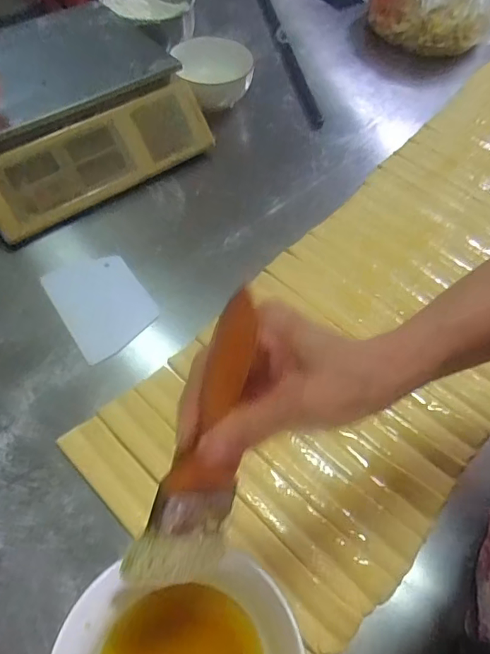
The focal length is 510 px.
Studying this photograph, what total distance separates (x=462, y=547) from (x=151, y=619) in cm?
35.5

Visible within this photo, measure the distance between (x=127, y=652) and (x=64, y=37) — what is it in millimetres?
790

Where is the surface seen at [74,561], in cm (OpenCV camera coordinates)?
(-15.5, 21.3, 46.2)

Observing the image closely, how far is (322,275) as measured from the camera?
0.657m

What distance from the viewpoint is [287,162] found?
2.591 feet

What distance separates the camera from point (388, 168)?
779 mm

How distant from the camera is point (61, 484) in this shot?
502mm

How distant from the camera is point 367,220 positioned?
2.349 feet

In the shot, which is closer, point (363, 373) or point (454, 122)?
point (363, 373)

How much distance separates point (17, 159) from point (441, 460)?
0.611 metres

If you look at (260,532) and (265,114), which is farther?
(265,114)

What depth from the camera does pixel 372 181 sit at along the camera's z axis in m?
0.764

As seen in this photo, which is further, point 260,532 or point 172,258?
point 172,258

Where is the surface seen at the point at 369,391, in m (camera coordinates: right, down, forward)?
(0.065, 0.034, 0.265)

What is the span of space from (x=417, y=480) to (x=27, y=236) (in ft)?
1.804

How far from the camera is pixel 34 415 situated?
0.540 meters

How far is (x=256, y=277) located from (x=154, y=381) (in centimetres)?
19.0

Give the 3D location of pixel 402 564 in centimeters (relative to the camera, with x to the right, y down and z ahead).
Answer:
(14.5, 21.8, 46.7)

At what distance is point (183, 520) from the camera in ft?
0.897

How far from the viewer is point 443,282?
0.668 metres

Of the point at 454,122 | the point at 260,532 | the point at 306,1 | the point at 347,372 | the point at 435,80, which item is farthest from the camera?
the point at 306,1

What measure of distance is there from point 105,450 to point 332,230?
407mm

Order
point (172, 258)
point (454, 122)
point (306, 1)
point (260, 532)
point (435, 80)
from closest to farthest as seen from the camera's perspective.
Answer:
point (260, 532), point (172, 258), point (454, 122), point (435, 80), point (306, 1)
